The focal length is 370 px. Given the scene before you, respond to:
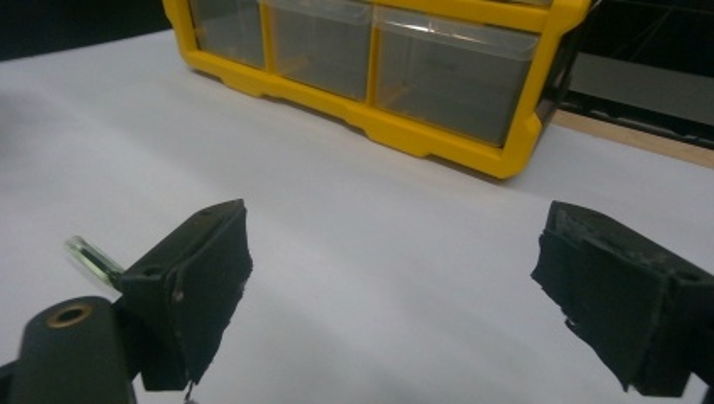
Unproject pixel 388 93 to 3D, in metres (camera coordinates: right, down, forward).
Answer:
(0.026, -0.089, 0.302)

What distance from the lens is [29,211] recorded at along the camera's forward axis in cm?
23.4

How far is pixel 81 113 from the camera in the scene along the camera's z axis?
1.121 feet

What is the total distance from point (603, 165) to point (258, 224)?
28.4 cm

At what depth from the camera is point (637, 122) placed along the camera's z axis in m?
1.512

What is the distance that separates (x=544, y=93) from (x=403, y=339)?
0.631ft

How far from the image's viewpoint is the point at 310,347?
17.0 centimetres

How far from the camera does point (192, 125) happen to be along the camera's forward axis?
33.2 centimetres

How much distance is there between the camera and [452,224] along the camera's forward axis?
0.240m

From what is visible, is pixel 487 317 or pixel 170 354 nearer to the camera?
pixel 170 354

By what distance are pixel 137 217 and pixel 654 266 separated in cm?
25.7

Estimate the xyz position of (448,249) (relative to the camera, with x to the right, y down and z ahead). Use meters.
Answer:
(0.056, 0.030, 0.223)

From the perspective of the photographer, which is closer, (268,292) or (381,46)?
(268,292)

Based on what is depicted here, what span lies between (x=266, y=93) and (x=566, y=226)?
33.7 cm

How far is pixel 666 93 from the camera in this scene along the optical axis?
1.401 m

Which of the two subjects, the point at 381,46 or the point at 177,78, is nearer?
the point at 381,46

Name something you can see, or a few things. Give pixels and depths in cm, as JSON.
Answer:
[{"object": "cabinet", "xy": [379, 68], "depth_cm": 29.4}]

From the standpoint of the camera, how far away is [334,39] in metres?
0.306
